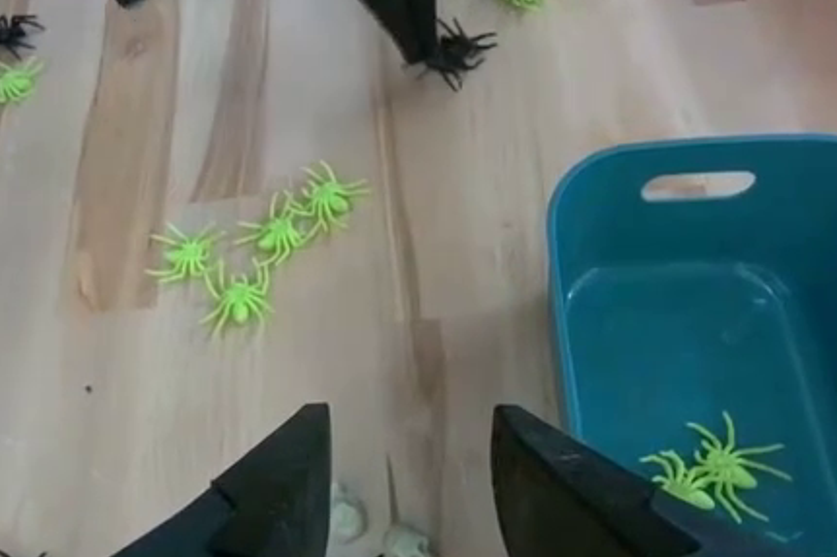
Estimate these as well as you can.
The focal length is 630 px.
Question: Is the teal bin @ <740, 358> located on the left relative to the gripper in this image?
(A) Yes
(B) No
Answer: (B) No

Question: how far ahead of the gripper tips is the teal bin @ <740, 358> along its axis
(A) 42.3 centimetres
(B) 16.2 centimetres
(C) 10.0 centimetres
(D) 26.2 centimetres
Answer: (C) 10.0 centimetres

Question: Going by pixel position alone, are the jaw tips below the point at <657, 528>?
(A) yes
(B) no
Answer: (B) no

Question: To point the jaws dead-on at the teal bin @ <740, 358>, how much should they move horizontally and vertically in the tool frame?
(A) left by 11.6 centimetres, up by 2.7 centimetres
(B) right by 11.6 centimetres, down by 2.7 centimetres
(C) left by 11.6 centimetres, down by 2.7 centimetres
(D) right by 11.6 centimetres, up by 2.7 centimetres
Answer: (B) right by 11.6 centimetres, down by 2.7 centimetres

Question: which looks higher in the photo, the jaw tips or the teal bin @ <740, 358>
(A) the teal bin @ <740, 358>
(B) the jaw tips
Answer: (A) the teal bin @ <740, 358>

